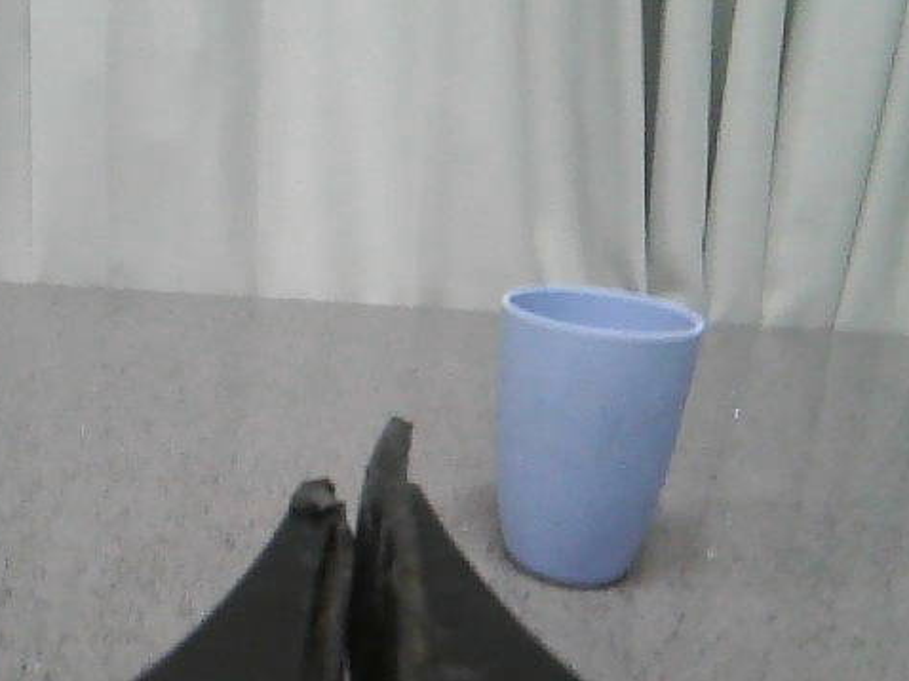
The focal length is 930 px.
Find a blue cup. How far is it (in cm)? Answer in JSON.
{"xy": [598, 360], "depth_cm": 34.0}
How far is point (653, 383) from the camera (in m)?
0.343
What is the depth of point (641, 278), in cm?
81.3
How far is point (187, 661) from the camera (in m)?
0.077
